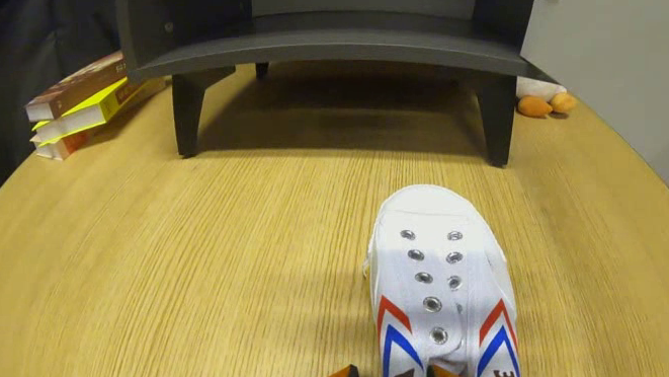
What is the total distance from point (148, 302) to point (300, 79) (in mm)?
393

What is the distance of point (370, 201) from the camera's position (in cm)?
25.3

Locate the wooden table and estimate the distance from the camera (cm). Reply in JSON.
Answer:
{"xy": [163, 296], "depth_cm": 19.8}

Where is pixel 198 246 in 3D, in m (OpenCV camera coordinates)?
(-0.103, 0.045, 0.231)

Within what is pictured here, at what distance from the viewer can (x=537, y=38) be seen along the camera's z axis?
0.179m

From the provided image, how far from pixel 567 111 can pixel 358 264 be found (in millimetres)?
398

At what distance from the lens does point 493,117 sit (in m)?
0.275

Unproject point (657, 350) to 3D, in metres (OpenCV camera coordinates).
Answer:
(0.215, 0.117, 0.115)

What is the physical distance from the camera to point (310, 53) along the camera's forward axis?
0.733 feet

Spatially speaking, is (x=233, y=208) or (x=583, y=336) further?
(x=233, y=208)

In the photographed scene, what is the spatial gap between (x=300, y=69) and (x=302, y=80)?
5.8 centimetres

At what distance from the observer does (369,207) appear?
0.247 m

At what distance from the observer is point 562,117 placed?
0.375m

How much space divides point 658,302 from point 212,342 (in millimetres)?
323

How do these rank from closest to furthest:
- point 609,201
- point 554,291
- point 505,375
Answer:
point 505,375 → point 554,291 → point 609,201

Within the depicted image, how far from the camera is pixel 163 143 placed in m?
0.363

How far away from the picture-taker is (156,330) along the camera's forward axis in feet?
0.583

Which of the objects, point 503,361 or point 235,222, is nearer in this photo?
point 503,361

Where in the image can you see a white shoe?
(443,296)
